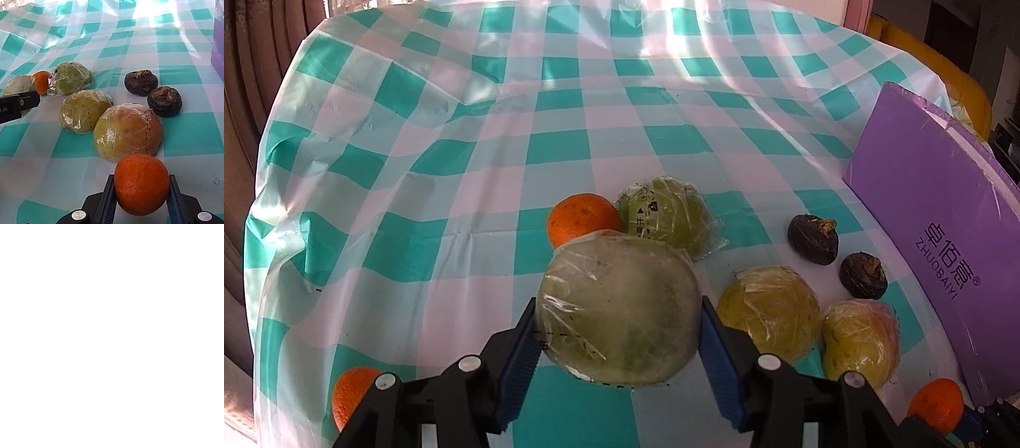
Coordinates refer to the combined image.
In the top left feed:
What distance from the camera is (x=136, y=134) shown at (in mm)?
148

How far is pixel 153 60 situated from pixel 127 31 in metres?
0.22

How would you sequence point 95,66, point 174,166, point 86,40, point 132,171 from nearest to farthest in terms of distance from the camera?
point 132,171 → point 174,166 → point 95,66 → point 86,40

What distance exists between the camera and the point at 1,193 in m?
0.15

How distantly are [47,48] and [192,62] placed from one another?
417mm

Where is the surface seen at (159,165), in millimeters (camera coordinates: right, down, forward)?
(26, 30, 98)

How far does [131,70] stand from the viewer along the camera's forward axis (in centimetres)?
28.4

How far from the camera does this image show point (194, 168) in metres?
0.14

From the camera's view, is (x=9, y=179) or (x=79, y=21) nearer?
(x=9, y=179)

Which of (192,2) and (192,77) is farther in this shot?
(192,2)

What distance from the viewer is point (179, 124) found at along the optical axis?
0.18 meters

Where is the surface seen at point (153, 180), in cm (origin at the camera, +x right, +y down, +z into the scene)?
(2.1, 3.5, 9.1)

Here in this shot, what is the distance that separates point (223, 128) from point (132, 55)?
0.22m

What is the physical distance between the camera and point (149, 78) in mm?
221

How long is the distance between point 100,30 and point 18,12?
1.034ft

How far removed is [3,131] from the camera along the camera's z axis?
0.24 m

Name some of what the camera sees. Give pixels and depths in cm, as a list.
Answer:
- small orange [141,188]: 8.9 cm

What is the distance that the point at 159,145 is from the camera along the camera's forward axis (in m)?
0.16
